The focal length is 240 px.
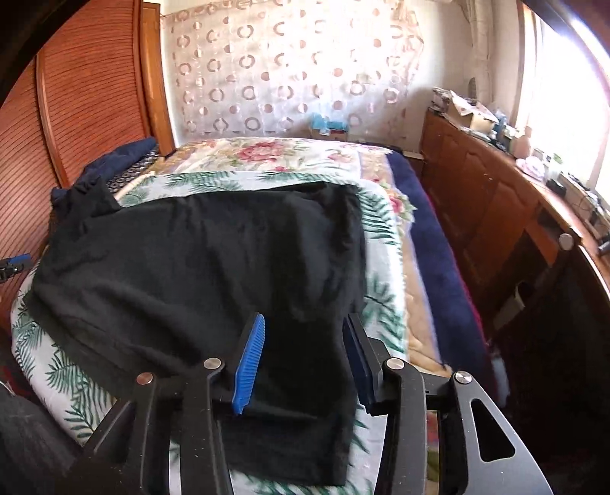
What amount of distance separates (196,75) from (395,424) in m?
2.466

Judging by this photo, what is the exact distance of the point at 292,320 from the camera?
7.42 inches

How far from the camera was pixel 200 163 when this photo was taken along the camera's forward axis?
1.126 meters

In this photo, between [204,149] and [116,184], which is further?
[204,149]

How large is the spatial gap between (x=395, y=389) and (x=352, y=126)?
6.936 feet

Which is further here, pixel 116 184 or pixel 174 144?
pixel 174 144

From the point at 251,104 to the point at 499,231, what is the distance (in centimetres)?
206.7

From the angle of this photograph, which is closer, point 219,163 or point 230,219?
point 230,219

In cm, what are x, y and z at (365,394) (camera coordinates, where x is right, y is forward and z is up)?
(2.0, 6.9, -4.5)

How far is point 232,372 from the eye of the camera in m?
0.071

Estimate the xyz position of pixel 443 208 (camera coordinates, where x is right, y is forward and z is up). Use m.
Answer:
(0.982, 1.445, 0.373)

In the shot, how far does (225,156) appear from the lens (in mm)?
1181

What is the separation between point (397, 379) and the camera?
66mm

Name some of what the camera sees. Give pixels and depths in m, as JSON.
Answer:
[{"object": "floral quilt", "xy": [275, 156], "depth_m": 1.157}]

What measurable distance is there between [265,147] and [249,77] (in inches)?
38.44

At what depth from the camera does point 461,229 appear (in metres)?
1.214

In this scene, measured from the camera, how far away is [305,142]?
130.3 cm

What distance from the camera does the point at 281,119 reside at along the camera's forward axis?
5.992 feet
